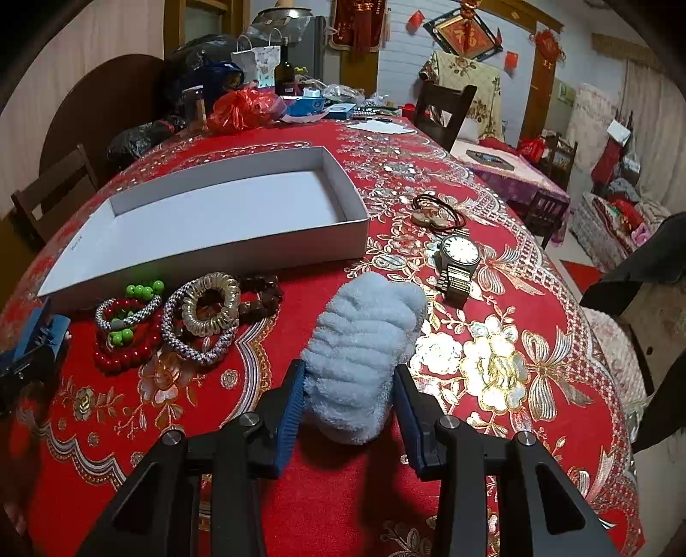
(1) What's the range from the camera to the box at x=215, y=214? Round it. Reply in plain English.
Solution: Looks like 10 inches.
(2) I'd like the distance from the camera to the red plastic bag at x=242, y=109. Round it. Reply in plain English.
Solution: That's 21 inches.
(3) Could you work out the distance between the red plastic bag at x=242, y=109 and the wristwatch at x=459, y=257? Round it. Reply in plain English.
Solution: About 28 inches apart.
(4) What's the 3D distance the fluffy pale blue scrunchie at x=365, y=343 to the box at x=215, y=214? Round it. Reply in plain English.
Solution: Roughly 9 inches in a straight line.
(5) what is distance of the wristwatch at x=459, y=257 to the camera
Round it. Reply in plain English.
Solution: Somewhere near 7 inches.
